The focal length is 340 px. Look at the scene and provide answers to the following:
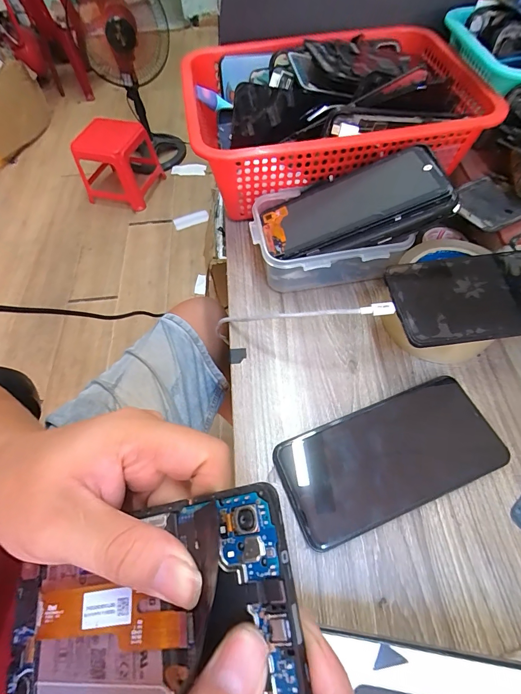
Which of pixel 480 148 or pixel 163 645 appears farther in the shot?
pixel 480 148

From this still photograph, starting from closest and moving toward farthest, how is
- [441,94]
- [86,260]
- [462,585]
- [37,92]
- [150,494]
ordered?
[150,494]
[462,585]
[441,94]
[86,260]
[37,92]

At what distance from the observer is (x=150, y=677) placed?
13.5cm

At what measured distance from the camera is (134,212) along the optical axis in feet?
5.127

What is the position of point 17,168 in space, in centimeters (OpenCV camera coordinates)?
(-124.6, -91.8, 174.6)

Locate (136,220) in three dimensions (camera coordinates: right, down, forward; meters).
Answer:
(-0.554, -0.568, 1.525)

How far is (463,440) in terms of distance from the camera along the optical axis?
9.88 inches

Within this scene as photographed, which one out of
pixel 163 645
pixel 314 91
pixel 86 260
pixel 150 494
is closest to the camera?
pixel 163 645

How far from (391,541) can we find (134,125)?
1.687 m

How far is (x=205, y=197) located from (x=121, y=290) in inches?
23.95

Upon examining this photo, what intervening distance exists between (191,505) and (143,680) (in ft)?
0.219

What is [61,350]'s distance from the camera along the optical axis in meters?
1.184

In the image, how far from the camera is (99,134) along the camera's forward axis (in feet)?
4.511

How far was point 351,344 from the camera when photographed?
307 millimetres

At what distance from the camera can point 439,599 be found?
0.217 m

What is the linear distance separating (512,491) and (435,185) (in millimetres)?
236

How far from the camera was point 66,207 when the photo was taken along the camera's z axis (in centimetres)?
165.5

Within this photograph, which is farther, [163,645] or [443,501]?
[443,501]

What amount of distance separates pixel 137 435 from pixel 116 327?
3.609ft

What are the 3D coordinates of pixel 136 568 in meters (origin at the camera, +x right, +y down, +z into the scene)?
(-0.048, 0.087, 0.133)

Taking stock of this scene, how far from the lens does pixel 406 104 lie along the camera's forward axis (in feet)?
0.986

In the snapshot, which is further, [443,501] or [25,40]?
[25,40]
